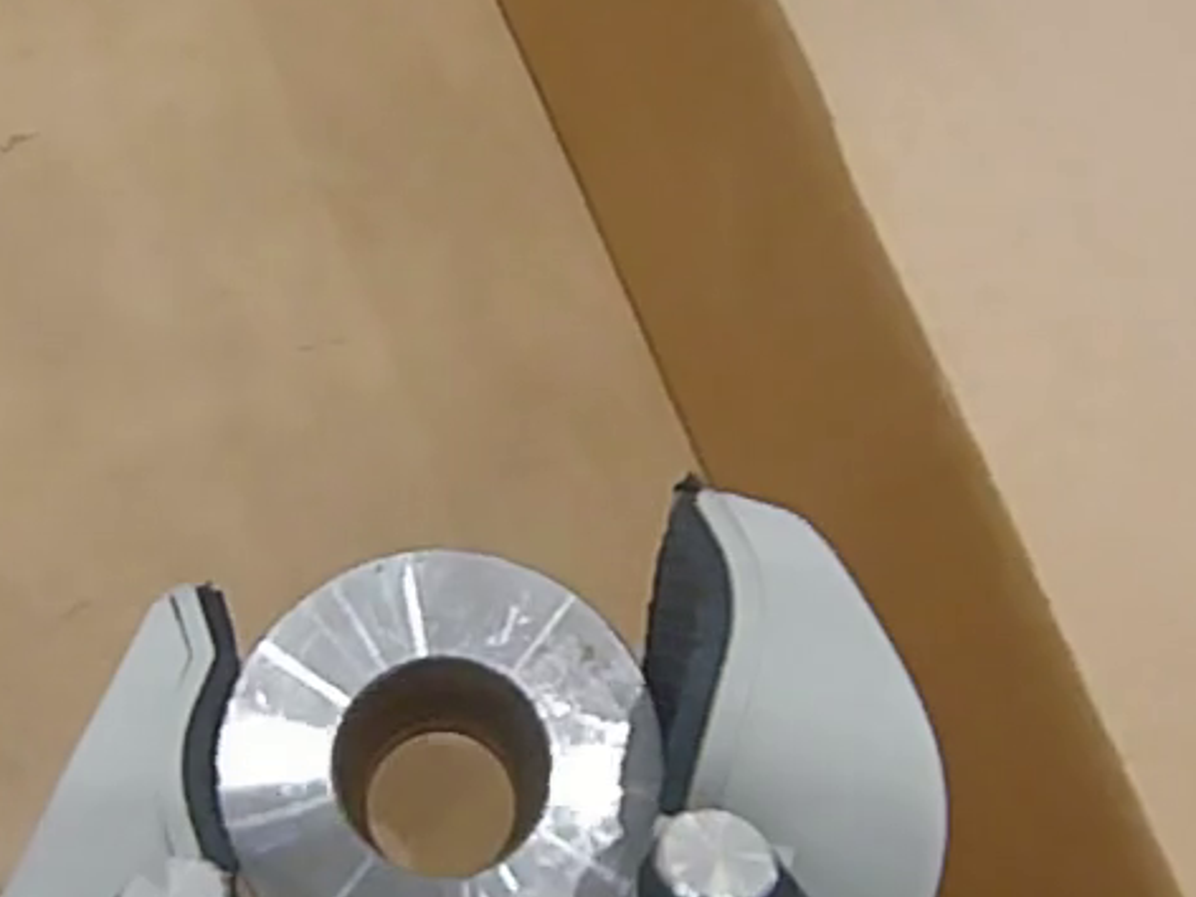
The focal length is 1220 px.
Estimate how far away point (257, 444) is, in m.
0.207
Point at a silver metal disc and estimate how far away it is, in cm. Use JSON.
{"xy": [480, 647], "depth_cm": 11.4}
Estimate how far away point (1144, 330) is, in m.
0.171
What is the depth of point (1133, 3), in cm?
20.9
